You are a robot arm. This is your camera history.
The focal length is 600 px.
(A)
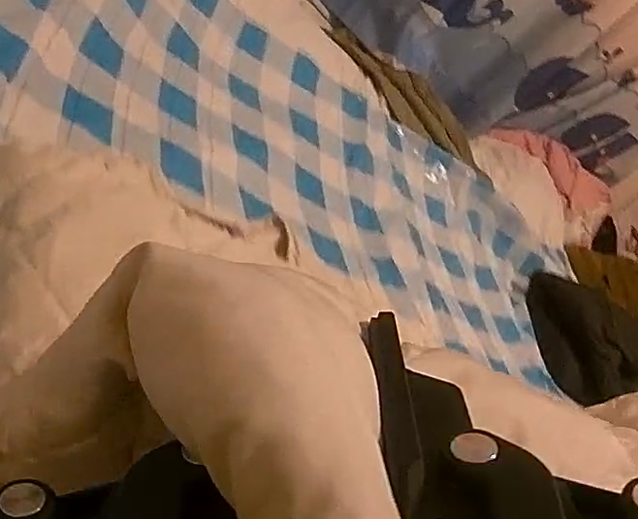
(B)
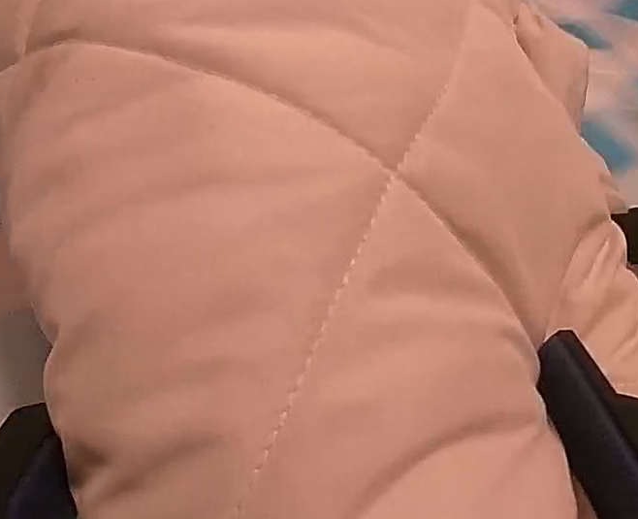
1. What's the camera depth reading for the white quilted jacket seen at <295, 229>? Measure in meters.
The depth of the white quilted jacket seen at <295, 229> is 0.090 metres.
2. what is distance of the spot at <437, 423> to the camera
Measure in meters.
Measured from the camera, the spot at <437, 423> is 0.086 metres away.
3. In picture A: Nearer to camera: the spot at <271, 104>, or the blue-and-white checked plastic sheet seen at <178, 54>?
Comparing how far the spot at <271, 104> and the blue-and-white checked plastic sheet seen at <178, 54> are from the camera, the nearer is the blue-and-white checked plastic sheet seen at <178, 54>.
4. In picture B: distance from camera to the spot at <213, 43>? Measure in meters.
The spot at <213, 43> has a depth from the camera of 0.099 metres.
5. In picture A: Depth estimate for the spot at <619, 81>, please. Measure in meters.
Seen from the camera, the spot at <619, 81> lies at a depth of 1.530 metres.
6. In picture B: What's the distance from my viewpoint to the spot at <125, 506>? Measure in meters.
The spot at <125, 506> sits 0.081 metres from the camera.
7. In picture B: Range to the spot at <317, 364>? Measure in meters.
The photo places the spot at <317, 364> at a depth of 0.084 metres.
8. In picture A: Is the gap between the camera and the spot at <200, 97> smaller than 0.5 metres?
no
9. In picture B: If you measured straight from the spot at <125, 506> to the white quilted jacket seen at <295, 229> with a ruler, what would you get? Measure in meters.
distance from the spot at <125, 506> to the white quilted jacket seen at <295, 229> is roughly 0.050 metres
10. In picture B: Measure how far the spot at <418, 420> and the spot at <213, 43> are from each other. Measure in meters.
The Euclidean distance from the spot at <418, 420> to the spot at <213, 43> measures 0.071 metres.
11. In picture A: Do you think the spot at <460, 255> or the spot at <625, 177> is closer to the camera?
Between the spot at <460, 255> and the spot at <625, 177>, the one that comes first in depth is the spot at <460, 255>.
